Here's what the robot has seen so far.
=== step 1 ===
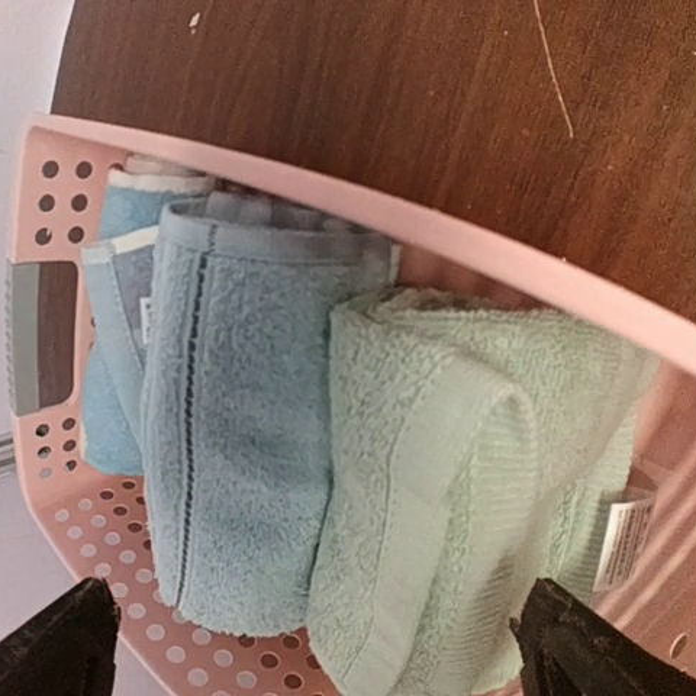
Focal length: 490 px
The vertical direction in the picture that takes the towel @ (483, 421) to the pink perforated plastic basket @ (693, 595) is down.
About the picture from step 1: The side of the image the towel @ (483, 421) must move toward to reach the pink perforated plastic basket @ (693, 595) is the right.
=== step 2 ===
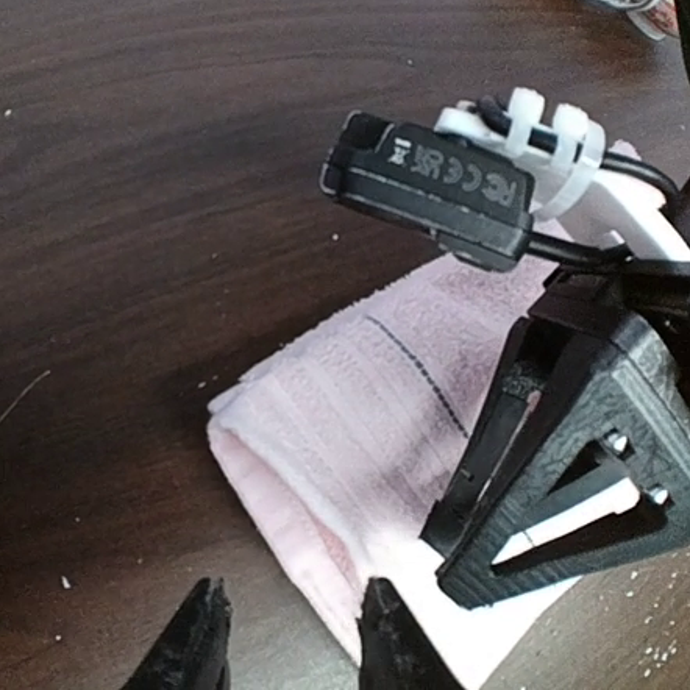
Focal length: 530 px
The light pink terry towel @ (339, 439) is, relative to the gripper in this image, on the right.
